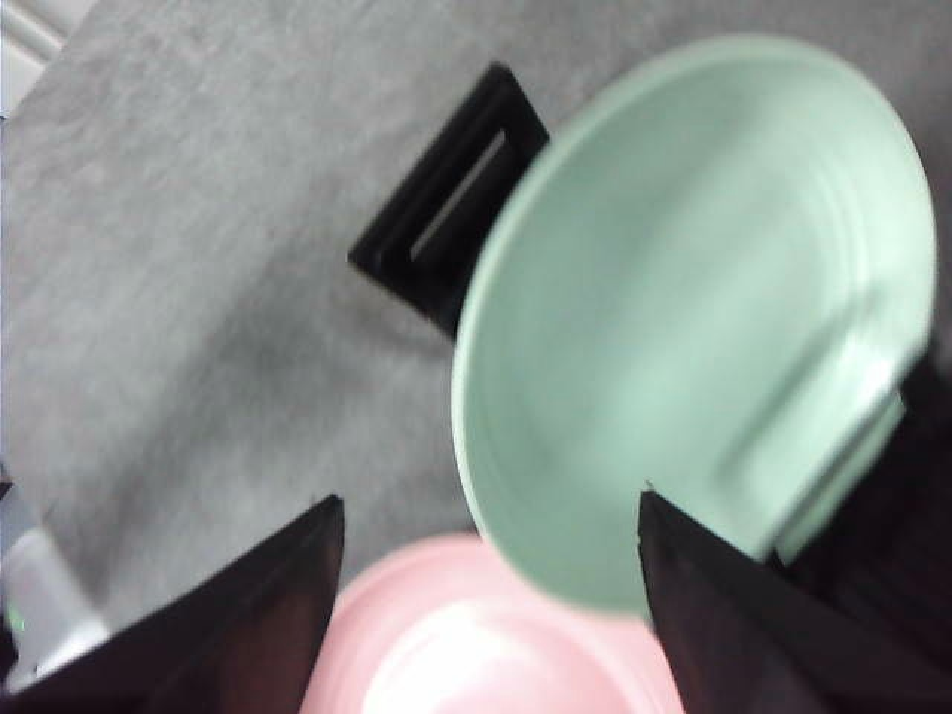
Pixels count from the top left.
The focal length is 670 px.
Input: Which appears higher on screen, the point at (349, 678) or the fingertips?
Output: The fingertips
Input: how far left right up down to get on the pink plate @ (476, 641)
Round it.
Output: Left by 0 inches and down by 7 inches
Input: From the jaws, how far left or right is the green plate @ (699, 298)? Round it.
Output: Right by 3 inches
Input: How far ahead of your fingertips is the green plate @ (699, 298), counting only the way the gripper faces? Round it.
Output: 5 inches
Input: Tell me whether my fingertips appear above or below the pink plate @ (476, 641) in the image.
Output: Above
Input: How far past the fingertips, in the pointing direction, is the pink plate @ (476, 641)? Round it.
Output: 6 inches
